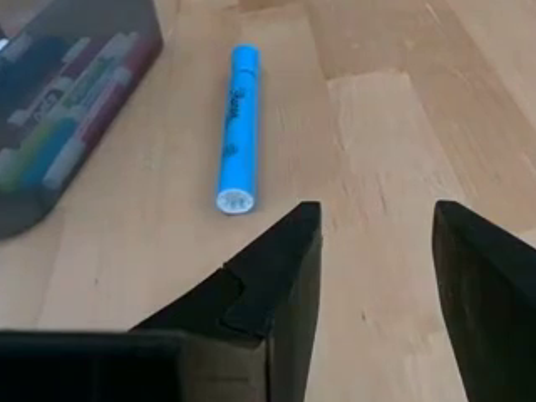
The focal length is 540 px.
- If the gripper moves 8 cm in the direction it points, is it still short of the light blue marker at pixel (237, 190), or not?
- yes
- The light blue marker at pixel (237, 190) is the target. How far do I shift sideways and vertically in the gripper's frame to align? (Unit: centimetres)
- left: 5.3 cm / down: 5.2 cm
